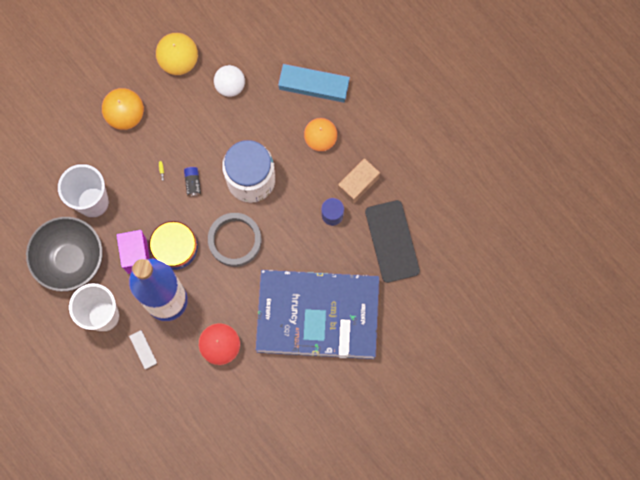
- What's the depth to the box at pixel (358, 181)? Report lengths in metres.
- 2.11 meters.
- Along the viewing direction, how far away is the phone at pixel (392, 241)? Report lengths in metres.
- 2.12 meters.
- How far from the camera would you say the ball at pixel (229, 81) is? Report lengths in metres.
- 2.14 meters.
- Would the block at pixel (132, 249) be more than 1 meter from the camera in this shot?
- Yes.
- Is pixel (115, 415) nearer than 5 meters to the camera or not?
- Yes.
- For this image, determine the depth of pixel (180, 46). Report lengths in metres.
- 2.14 meters.
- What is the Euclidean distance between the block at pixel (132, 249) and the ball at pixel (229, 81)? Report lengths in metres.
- 0.36 meters.
